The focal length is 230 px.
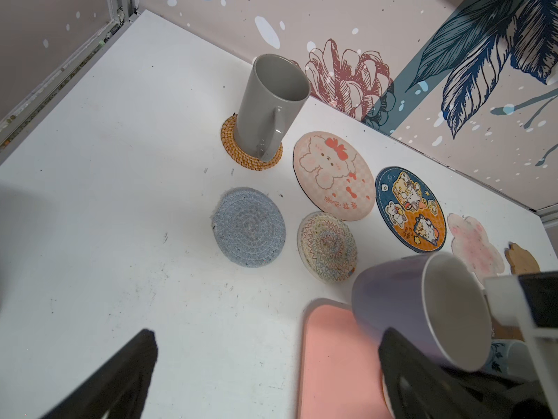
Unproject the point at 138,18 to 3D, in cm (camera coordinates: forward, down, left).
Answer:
(39.9, -31.9, 25.1)

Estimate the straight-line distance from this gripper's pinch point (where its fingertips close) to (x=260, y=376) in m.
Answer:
0.213

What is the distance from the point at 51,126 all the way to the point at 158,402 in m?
0.319

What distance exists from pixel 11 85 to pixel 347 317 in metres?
0.540

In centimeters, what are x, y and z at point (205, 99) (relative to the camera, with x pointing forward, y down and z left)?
(39.0, -17.6, 12.6)

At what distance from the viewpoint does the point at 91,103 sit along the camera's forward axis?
0.999 feet

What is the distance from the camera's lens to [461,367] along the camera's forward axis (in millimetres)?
203

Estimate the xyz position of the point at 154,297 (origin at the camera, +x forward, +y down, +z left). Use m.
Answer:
(0.252, 0.090, 0.137)

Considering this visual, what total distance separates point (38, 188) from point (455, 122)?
77.3cm

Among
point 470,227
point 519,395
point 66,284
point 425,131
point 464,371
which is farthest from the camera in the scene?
point 425,131

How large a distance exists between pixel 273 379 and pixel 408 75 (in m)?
0.569

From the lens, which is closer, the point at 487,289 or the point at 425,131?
the point at 487,289

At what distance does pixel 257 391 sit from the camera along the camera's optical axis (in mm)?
260

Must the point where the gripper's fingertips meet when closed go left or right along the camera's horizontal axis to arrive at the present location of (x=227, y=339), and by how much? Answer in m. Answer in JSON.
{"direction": "left", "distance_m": 0.054}

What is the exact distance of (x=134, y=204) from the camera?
279 mm

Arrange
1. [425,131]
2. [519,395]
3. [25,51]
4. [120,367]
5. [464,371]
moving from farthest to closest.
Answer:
[425,131] > [25,51] > [464,371] > [519,395] > [120,367]

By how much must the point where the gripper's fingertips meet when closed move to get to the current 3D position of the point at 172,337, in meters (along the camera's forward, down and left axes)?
(0.149, 0.078, 0.108)

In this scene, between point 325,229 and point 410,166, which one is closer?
point 325,229

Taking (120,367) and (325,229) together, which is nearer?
(120,367)

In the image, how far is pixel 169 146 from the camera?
329 mm

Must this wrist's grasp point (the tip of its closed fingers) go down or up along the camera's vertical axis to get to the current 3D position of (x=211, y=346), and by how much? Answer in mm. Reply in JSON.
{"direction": "down", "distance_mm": 92}

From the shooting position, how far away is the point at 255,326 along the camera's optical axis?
28.4cm

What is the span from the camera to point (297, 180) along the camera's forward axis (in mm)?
401

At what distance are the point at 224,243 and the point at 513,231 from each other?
2.411 ft

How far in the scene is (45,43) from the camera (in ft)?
1.038

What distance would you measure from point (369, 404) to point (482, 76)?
1.933ft

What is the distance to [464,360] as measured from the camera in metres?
0.209
